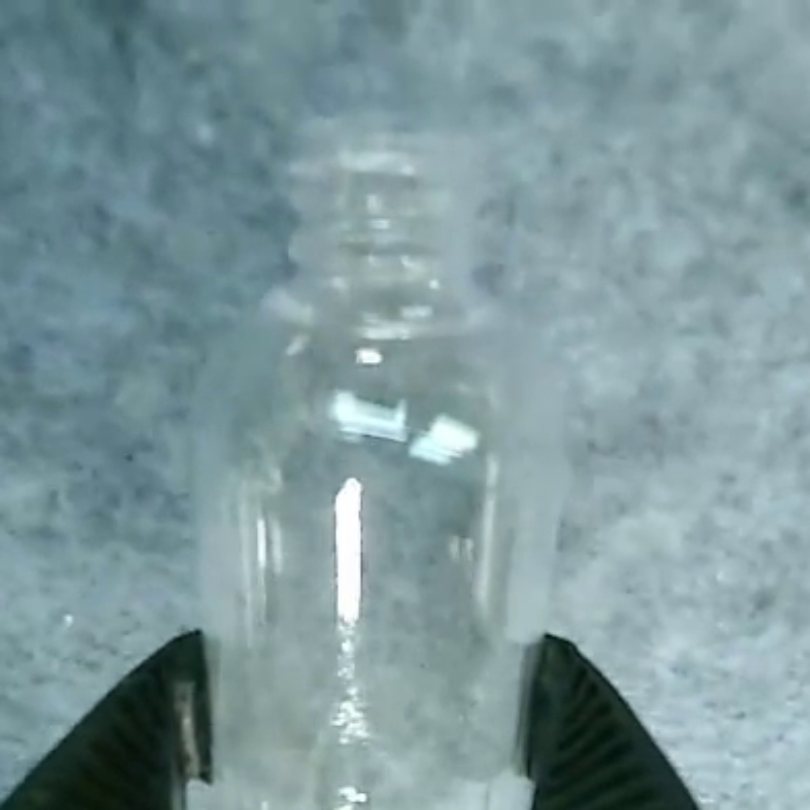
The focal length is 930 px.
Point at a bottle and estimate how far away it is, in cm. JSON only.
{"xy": [382, 452], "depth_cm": 11.6}
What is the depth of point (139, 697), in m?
0.108
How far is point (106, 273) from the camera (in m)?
0.115
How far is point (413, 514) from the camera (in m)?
0.119
